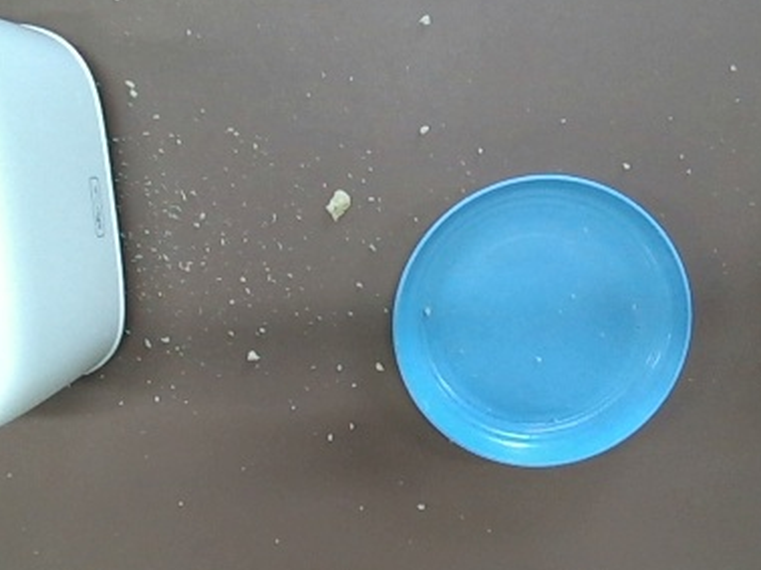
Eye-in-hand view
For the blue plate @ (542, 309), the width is 20 cm.
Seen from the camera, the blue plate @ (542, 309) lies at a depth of 53 cm.
